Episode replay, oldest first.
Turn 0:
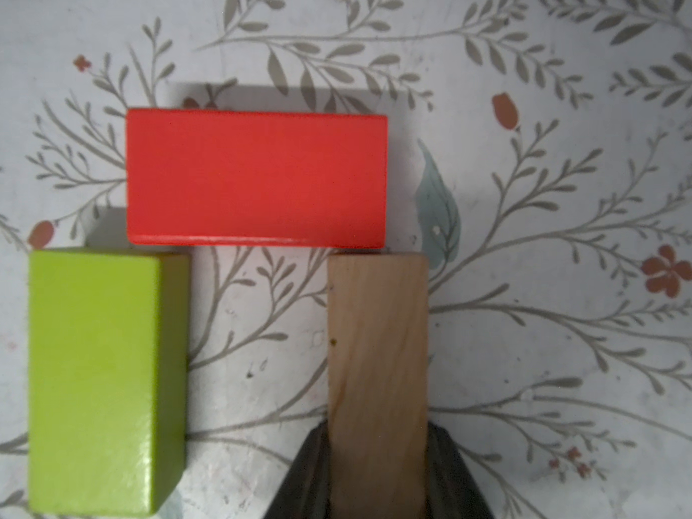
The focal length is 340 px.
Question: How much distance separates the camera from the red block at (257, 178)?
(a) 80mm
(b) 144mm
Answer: (a)

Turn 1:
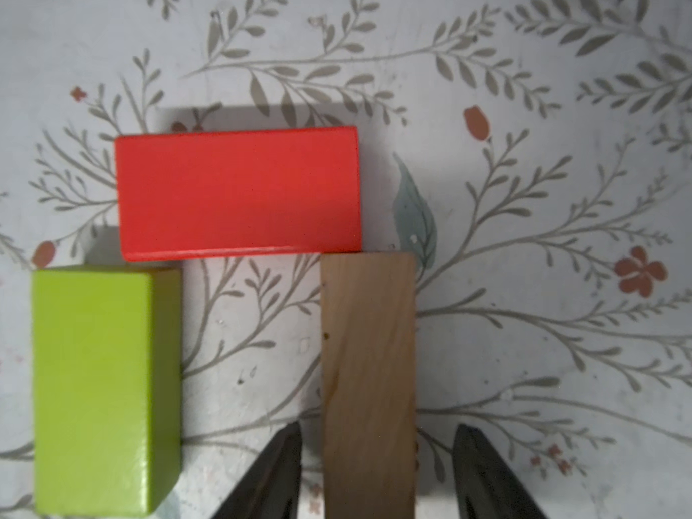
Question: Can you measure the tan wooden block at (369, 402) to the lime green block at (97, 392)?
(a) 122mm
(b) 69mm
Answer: (b)

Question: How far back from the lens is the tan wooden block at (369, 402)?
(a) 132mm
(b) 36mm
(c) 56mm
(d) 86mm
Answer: (d)

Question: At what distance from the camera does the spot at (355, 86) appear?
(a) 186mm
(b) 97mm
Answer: (b)

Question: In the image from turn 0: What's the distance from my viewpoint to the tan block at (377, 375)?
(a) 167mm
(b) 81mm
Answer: (b)

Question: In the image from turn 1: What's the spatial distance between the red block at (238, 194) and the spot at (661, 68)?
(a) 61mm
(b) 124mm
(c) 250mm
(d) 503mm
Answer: (b)

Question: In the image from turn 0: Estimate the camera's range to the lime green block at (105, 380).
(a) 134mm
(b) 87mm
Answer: (b)

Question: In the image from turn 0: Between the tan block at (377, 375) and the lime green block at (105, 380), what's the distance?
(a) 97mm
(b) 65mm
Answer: (b)

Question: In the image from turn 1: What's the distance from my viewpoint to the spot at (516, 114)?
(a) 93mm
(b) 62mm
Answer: (a)

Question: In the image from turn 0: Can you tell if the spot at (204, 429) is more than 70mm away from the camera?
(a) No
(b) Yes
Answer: (b)

